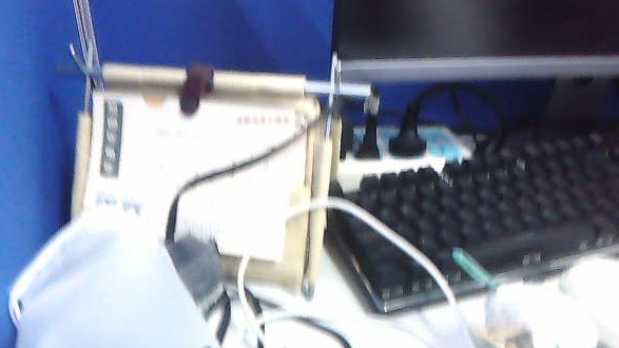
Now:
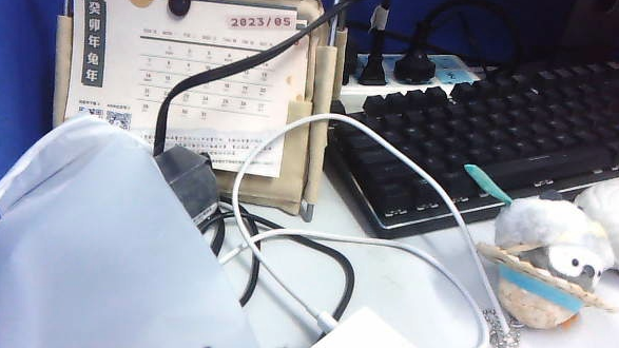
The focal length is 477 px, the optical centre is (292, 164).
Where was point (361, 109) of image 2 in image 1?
[357, 187]
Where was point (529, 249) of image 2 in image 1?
[514, 336]
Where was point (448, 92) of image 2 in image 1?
[439, 170]
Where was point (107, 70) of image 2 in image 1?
[123, 164]
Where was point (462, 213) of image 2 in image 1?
[454, 293]
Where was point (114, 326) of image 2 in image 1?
out of view
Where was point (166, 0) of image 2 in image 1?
[177, 102]
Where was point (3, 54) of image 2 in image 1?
[30, 153]
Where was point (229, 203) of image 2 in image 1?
[234, 284]
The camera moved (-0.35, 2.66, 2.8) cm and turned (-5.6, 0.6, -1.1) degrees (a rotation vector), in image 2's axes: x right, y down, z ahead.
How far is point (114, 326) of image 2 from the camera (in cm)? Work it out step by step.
Match in image 1: out of view, so can't triangulate
Depth ≈ 19.7 cm
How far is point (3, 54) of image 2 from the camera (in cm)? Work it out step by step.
Match in image 1: (30, 153)
Lens distortion: small
With the camera's turn undone = (30, 153) rotated by (5.6, -0.6, 1.1) degrees = (22, 101)
Disparity in y = 101 − 54 = 47 px
Pixels from centre = 101 − 164 = -63 px
Depth = (focal length × move down − pixels from centre × move ahead) ÷ disparity = (477 × 2.66 − (-63) × 2.8) ÷ 47 = (1268.82 − (-176.4)) ÷ 47 = 1445.22 ÷ 47 = 30.7 cm
